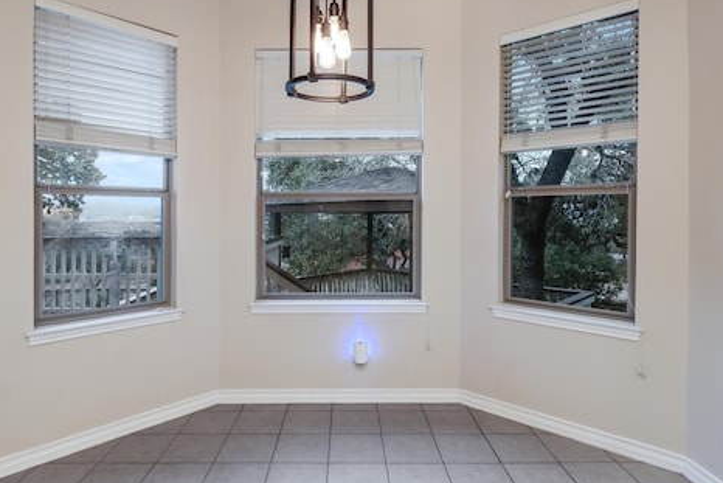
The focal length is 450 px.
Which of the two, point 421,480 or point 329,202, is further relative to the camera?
point 329,202

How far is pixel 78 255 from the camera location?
2.68 m

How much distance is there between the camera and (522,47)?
9.69ft

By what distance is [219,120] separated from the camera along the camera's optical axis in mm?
3163

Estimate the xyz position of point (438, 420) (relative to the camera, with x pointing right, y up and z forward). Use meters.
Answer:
(0.51, -1.18, 3.12)

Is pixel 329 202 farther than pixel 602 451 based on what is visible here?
Yes

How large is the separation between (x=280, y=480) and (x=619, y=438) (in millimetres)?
1935

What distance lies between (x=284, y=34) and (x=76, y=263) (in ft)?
6.71

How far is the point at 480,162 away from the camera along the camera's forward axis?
315 centimetres

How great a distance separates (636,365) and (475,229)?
3.99ft

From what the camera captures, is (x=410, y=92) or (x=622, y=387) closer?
(x=622, y=387)

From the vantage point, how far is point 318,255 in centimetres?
340

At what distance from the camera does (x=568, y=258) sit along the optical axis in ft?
9.71

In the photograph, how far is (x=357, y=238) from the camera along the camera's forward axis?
3.40 meters

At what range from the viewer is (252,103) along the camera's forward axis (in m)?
3.17

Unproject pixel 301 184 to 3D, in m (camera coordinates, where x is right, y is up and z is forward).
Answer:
(-0.45, 0.44, 3.30)

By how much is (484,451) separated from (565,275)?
1.19 metres

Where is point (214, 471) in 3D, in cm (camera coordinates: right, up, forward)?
(-80, -123, 248)

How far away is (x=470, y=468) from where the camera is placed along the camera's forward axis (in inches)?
101

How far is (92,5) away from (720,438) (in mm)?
4088

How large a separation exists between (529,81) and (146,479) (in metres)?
3.25
